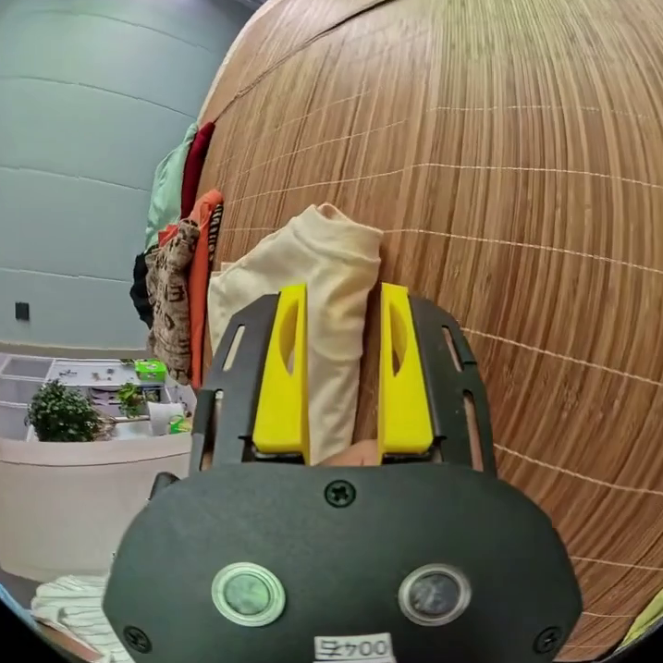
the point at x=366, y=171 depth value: 0.207 metres
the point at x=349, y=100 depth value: 0.217 metres
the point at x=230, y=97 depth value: 0.512 metres
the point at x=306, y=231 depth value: 0.203 metres
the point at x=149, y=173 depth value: 1.099 metres
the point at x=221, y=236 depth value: 0.449 metres
